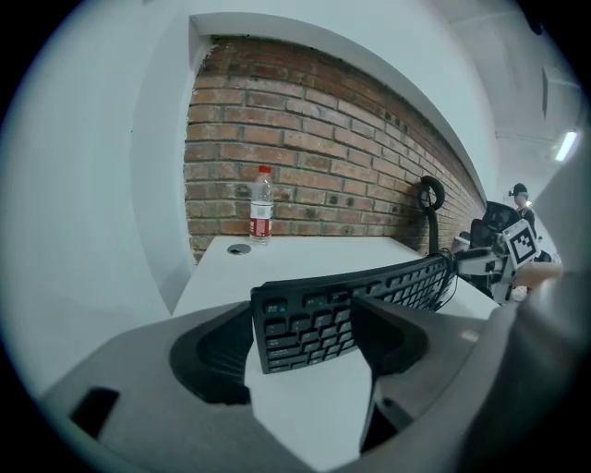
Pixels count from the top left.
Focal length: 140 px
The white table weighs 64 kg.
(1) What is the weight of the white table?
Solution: The white table weighs 64 kg.
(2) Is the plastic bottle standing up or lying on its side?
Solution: The bottle is standing upright.
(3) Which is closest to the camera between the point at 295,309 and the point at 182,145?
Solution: the point at 295,309
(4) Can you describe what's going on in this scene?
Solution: A gripper is holding a black keyboard above a white table that sits against a brick wall framed in white. A clear bottle with a red cap is on the table, and a person in a cap can be seen in the background on the right.
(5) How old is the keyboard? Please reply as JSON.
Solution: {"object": "keyboard", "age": null, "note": "The age can't be told from the photo."}
